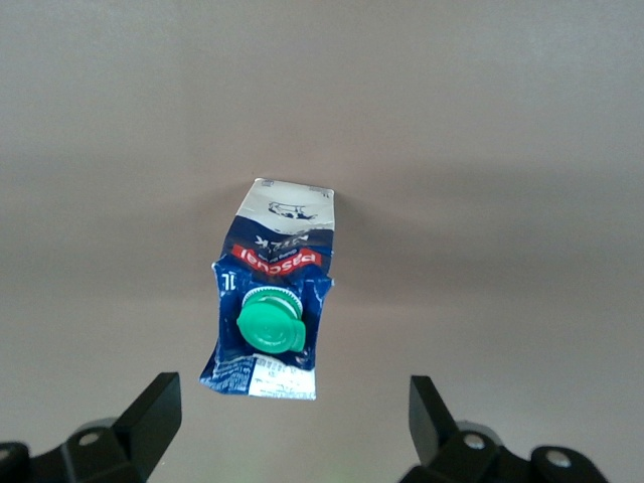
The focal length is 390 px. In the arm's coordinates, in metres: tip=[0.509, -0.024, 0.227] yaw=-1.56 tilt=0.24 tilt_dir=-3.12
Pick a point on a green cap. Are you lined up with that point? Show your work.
Green cap: at (269, 322)
Spot straight below the gripper: (301, 343)
Gap right in the picture ≈ -0.016 m
Gap up in the picture ≈ 0.010 m
Picture right, in the arm's axes = (cos(yaw), sin(yaw)) = (cos(-1.56), sin(-1.56)) = (0.011, -1.000)
Picture up, in the arm's axes = (-sin(yaw), cos(yaw)) = (1.000, 0.011)
Move = gap right × picture right + gap up × picture up = -0.016 × (0.011, -1.000) + 0.010 × (1.000, 0.011) = (0.010, 0.016) m
Goal = tip + move = (0.509, -0.024) + (0.010, 0.016) = (0.519, -0.008) m
Distance to move = √(0.010² + 0.016²) = 0.019 m
Lined up (within 0.02 m)? 0.019 < 0.02, so yes
